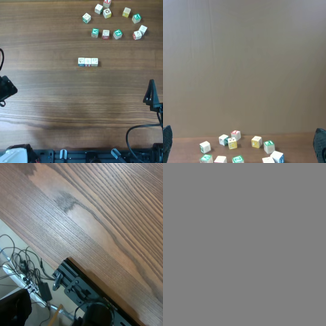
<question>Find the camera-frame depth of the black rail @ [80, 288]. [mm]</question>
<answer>347 millimetres</answer>
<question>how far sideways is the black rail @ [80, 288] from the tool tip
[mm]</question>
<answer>53 millimetres left</answer>
